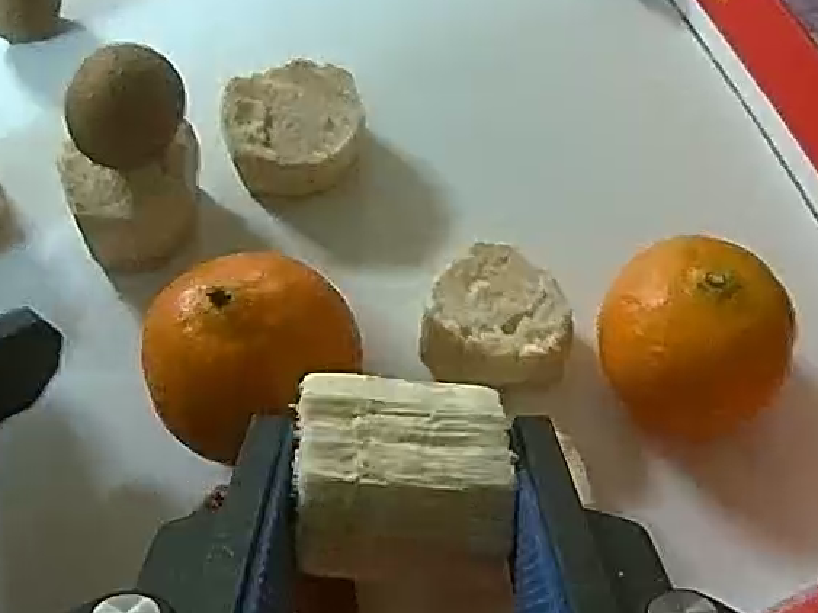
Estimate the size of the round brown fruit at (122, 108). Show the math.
Physical size ≈ 2.2 cm
Edge pixels: (96, 161), (152, 49)
Size in pixels = √((152 − 96)² + (161 − 49)²) = 125 px
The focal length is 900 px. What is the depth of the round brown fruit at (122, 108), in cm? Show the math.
Distance = focal length × physical size ÷ size in pixels = 900 × 2.2 ÷ 125 = 15.8 cm
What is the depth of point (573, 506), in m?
0.099
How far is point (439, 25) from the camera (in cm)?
20.9
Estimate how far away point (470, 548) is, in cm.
11.0
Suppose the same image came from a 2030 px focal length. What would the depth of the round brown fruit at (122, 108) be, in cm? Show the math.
Distance = focal length × physical size ÷ size in pixels = 2030 × 2.2 ÷ 125 = 35.7 cm
